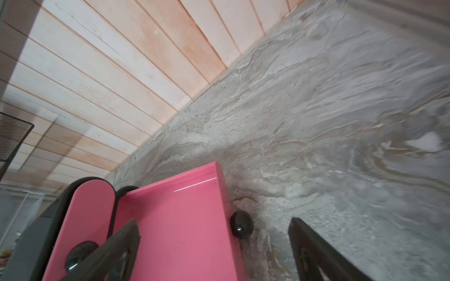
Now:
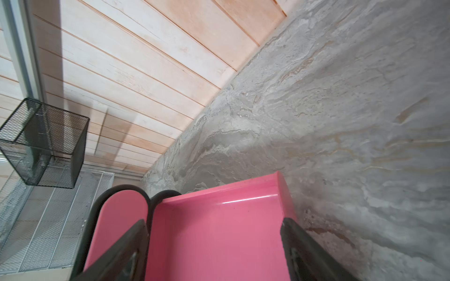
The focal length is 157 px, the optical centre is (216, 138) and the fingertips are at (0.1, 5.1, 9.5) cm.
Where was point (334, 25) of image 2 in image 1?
[250, 81]
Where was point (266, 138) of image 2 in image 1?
[212, 147]
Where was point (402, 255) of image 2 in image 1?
[274, 198]
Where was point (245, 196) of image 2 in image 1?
[194, 181]
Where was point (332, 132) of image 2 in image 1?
[248, 140]
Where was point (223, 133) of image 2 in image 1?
[179, 145]
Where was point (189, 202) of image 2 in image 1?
[150, 193]
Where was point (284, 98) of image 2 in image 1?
[224, 120]
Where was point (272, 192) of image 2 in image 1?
[213, 176]
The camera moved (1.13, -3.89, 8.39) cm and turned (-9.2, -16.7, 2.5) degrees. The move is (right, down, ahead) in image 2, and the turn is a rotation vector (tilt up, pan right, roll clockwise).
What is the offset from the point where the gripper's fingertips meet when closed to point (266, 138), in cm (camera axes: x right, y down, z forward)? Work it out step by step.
Same point in image 1: (212, 147)
Lens distortion: small, but non-square pixels can throw off triangulation
Estimated depth ≈ 24.0 cm
Right of the camera = (x - centre x) · depth / focal length = (266 - 216) · 24.0 / 157 = 7.6 cm
Down from the camera = (y - centre y) · depth / focal length = (138 - 138) · 24.0 / 157 = 0.0 cm
Offset = (right, down, depth) - fingertips = (7.6, 0.0, 24.0) - (0.1, 5.1, 9.5) = (7.5, -5.1, 14.5) cm
Between the fingers? no
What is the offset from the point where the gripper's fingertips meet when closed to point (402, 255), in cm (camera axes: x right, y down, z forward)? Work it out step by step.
Same point in image 1: (274, 198)
Lens distortion: small
Corrected for the turn = (274, 198) rotated by (9.2, 16.7, -2.5) degrees = (332, 174)
Disparity in y = 174 - 255 = -81 px
Pixels from centre = 174 - 138 = 36 px
Depth = (focal length · move down - pixels from centre · move ahead) / disparity = (157 · (-3.89) - 36 · 8.39) / (-81) = (-610.73 - 302.04) / (-81) = -912.77 / (-81) = 11.3 cm
Right of the camera ≈ 13.4 cm
Down from the camera ≈ 7.8 cm
Offset = (right, down, depth) - fingertips = (13.4, 7.8, 11.3) - (0.1, 5.1, 9.5) = (13.3, 2.7, 1.8) cm
Between the fingers? no
